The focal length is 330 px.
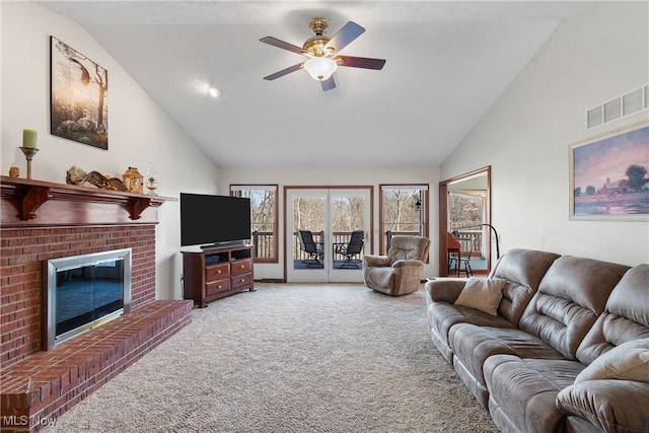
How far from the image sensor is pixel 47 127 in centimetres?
273

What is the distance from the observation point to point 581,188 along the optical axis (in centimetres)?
277

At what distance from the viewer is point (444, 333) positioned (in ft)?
9.04

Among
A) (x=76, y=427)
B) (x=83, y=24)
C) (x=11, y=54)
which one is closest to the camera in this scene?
(x=76, y=427)

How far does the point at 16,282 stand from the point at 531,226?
179 inches

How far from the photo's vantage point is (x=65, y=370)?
224 cm

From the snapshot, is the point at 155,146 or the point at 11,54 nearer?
the point at 11,54

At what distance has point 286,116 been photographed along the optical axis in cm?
465

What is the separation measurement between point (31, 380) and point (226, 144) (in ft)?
13.2

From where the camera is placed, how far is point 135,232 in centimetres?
377

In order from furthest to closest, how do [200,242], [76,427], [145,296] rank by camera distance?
[200,242], [145,296], [76,427]

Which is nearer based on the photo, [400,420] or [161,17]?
[400,420]

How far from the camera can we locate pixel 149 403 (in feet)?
7.48

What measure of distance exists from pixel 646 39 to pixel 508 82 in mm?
1660

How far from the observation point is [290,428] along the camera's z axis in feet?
6.58

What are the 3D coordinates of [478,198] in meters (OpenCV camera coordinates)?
(3.86, -0.46, 8.30)

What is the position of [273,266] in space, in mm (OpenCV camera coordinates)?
(-991, 962, 6402)

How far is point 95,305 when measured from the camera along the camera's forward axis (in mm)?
3131

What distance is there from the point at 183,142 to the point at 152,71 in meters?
1.36

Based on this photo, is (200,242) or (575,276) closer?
(575,276)

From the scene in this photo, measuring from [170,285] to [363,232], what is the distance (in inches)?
136

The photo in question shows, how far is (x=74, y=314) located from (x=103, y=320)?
36 cm

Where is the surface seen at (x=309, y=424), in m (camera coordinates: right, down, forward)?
(-0.09, 1.28, 2.04)
